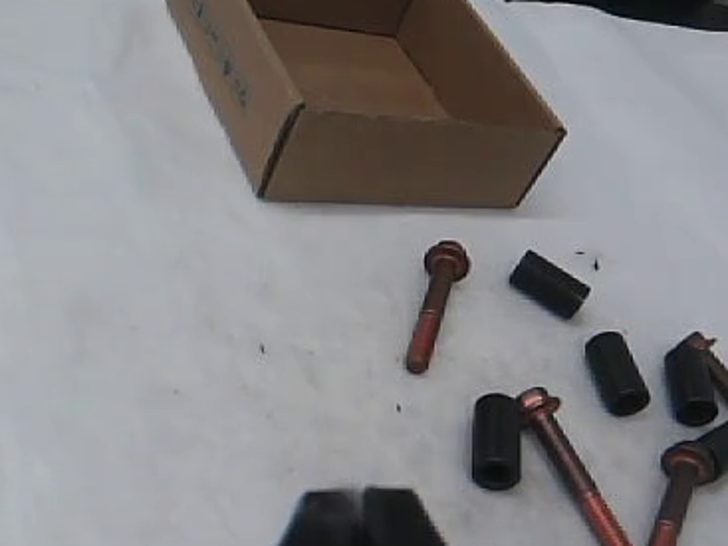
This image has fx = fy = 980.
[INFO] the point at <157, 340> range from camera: 33.4 centimetres
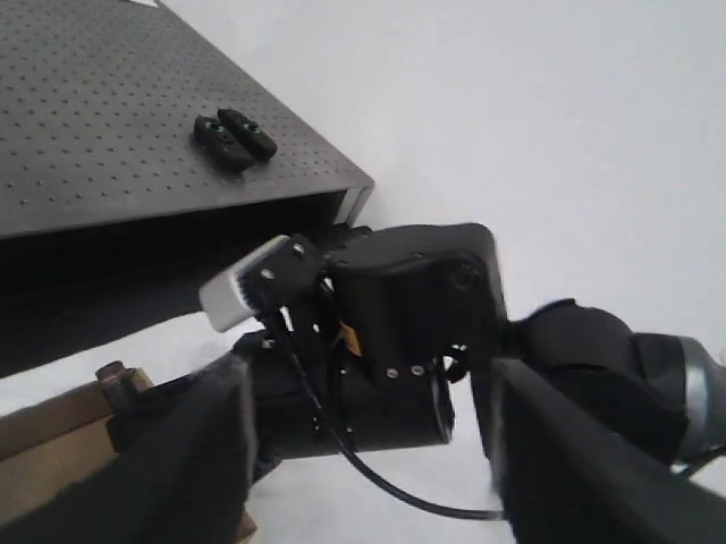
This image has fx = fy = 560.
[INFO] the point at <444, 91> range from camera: 73.8 centimetres
